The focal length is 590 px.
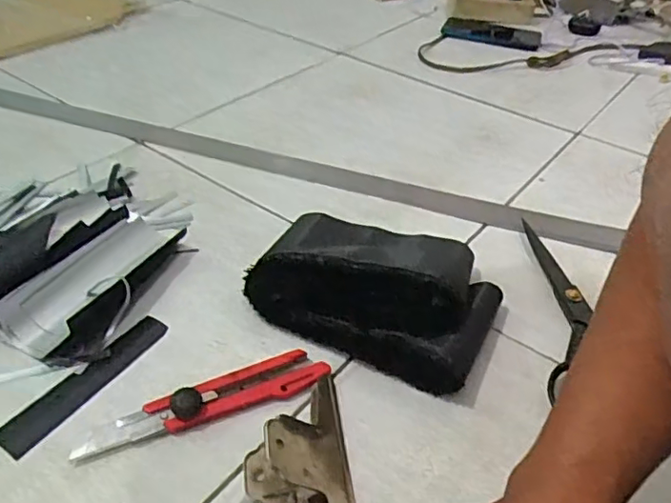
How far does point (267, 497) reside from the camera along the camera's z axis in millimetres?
372

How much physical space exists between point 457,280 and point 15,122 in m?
0.57

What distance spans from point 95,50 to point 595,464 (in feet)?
2.85

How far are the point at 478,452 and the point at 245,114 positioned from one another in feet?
1.68

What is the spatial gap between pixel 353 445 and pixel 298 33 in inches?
29.38

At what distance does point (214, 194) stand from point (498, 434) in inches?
14.51

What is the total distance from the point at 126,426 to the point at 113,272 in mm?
165

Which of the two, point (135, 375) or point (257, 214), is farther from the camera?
point (257, 214)

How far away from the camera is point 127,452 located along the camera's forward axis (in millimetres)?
392

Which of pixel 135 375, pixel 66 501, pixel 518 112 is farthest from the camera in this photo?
pixel 518 112

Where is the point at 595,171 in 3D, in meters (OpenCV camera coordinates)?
(0.307, -0.094, 0.694)

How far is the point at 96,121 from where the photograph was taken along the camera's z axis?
0.72m

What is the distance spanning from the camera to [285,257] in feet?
1.54

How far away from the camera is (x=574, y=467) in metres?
0.28

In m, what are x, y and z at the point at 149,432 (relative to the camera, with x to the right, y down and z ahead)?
(-0.127, 0.124, 0.401)

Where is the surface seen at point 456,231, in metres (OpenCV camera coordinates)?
(0.125, -0.021, 0.608)

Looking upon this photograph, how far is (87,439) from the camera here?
0.40 meters

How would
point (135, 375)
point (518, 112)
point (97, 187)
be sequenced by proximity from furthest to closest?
1. point (518, 112)
2. point (97, 187)
3. point (135, 375)

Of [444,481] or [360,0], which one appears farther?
[360,0]

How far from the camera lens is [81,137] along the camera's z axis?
2.276ft

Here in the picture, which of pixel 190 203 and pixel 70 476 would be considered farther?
pixel 190 203

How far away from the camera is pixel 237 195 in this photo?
0.63 m

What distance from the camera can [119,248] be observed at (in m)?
0.53
